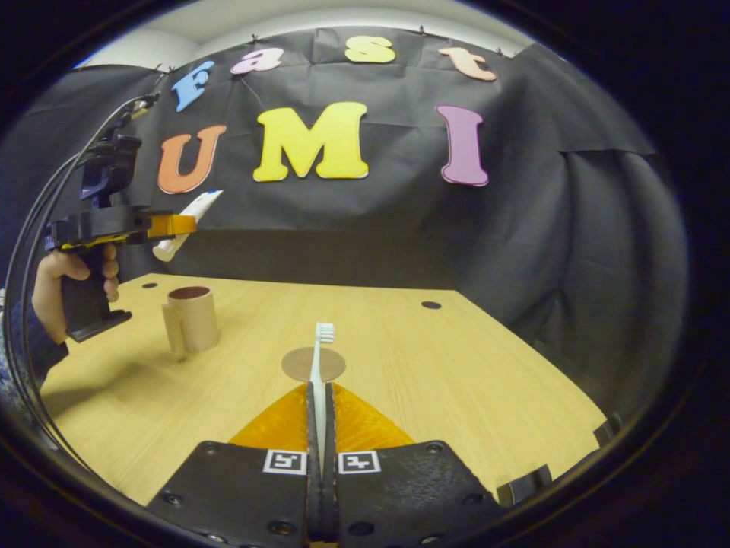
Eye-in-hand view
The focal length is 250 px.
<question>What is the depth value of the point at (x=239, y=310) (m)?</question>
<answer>0.492 m</answer>
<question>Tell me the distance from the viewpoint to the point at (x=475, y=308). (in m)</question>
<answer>0.601 m</answer>
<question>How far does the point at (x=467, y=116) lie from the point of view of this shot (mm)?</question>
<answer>522 mm</answer>
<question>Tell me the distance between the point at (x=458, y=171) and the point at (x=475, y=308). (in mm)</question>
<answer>419 mm</answer>
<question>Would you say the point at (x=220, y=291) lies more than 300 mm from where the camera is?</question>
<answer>yep</answer>
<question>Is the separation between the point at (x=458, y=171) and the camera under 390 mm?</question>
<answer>nope</answer>
